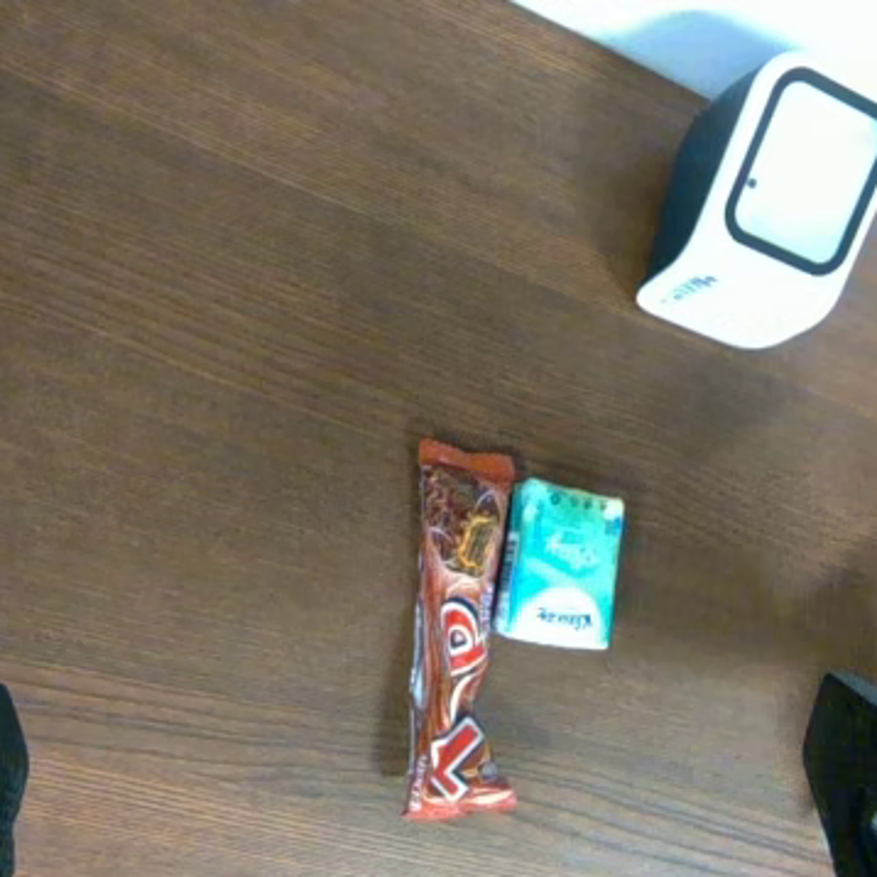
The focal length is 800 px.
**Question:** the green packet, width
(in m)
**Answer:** 0.056 m.

